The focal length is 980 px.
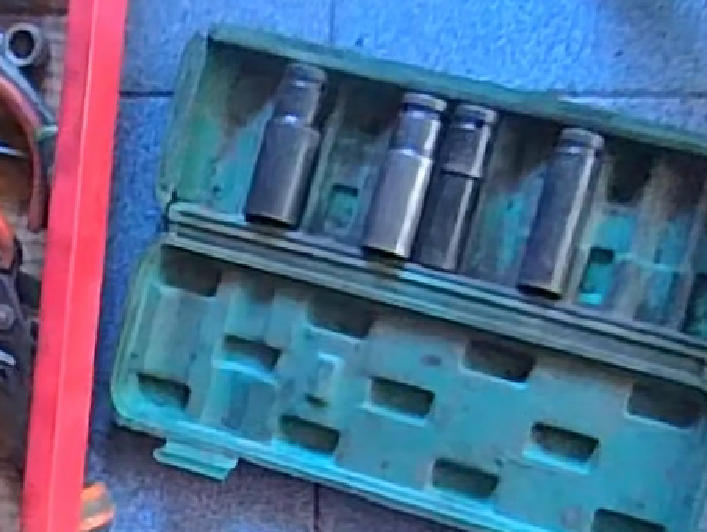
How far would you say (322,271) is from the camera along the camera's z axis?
48.3 cm

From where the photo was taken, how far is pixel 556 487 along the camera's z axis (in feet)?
1.543

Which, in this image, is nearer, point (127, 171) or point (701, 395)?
point (701, 395)

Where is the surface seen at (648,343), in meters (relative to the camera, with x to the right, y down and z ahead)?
(0.135, 0.036, 0.462)

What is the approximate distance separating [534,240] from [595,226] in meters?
0.033

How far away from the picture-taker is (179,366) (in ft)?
1.624

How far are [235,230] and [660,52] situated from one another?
22.5 centimetres

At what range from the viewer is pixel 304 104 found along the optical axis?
0.489 m

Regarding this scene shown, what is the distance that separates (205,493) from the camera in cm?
50.4

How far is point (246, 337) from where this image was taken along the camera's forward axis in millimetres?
492

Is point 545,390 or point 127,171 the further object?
point 127,171

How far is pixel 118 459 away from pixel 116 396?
0.136 feet

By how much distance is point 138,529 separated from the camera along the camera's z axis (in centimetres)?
50.6

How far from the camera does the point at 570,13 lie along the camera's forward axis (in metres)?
0.500

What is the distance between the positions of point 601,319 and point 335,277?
0.415ft

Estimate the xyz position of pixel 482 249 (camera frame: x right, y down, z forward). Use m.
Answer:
(0.063, -0.008, 0.487)

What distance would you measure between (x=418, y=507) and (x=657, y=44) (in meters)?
0.254

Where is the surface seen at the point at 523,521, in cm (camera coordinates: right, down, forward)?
(8.1, 12.2, 46.9)

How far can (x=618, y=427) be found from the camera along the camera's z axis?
1.545 feet

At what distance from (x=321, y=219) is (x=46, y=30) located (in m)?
0.160
